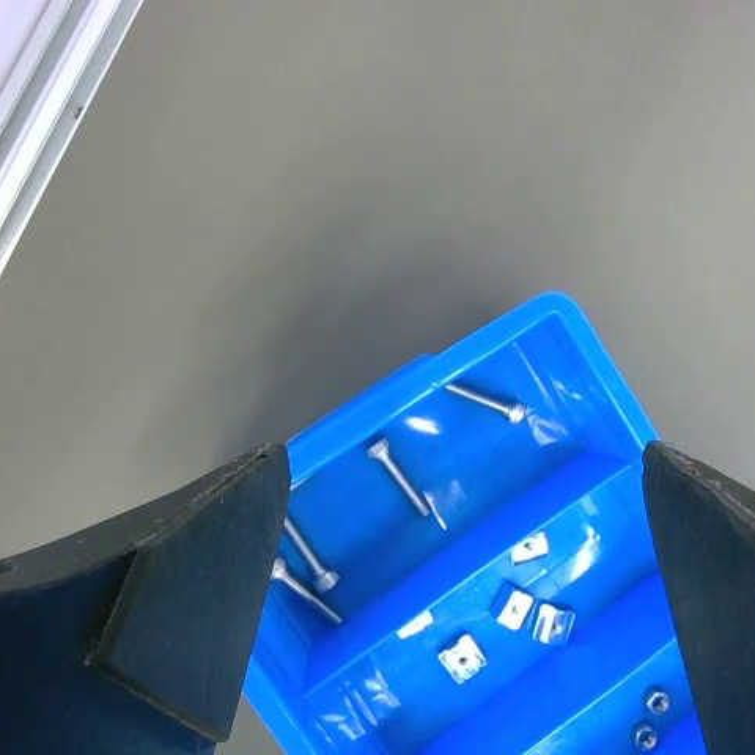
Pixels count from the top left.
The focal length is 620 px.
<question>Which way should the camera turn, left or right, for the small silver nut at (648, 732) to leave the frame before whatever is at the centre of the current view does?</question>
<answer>left</answer>
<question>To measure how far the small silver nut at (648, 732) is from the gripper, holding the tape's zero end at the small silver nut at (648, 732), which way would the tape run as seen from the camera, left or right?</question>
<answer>left</answer>
